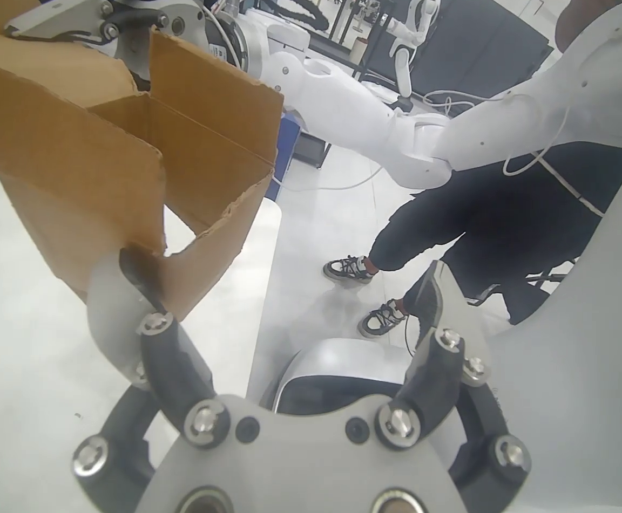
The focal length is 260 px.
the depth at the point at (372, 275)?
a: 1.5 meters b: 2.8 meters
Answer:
a: 1.5 meters
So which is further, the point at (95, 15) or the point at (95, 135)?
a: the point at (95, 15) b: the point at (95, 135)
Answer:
a: the point at (95, 15)
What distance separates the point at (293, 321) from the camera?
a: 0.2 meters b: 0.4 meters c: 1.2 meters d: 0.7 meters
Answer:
c: 1.2 meters
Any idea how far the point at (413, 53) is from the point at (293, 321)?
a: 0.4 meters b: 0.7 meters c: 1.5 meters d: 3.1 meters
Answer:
d: 3.1 meters
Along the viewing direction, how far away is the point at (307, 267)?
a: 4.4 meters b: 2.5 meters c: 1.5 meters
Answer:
c: 1.5 meters
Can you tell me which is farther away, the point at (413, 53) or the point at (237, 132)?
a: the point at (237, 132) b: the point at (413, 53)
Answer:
b: the point at (413, 53)
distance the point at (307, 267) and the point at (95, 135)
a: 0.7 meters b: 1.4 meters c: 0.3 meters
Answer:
b: 1.4 meters
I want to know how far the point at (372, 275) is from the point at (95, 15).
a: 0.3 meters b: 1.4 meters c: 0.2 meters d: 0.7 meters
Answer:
b: 1.4 meters
